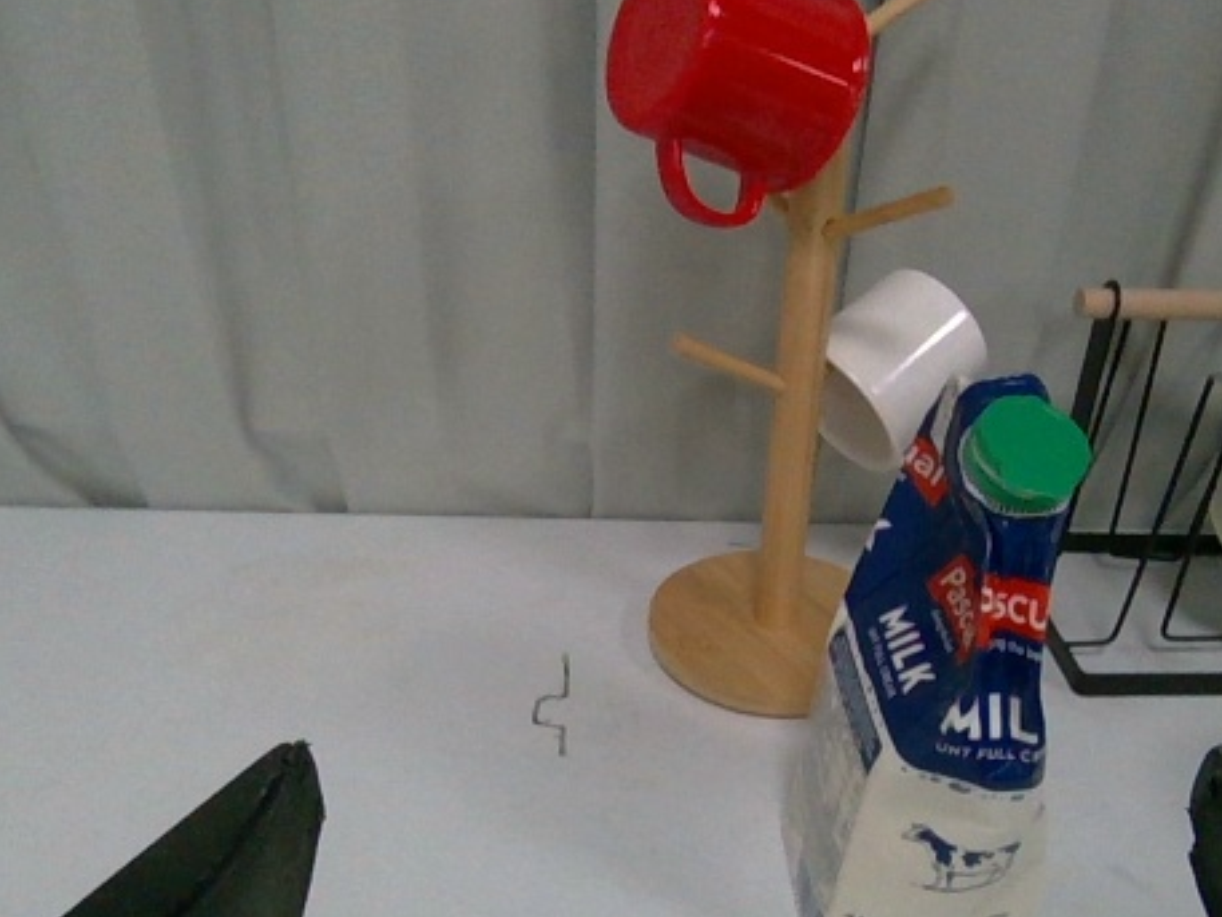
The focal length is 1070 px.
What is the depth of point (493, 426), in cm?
58.7
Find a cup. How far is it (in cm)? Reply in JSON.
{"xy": [736, 65], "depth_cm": 34.9}
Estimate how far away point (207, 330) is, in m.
0.55
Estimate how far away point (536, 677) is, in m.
0.52
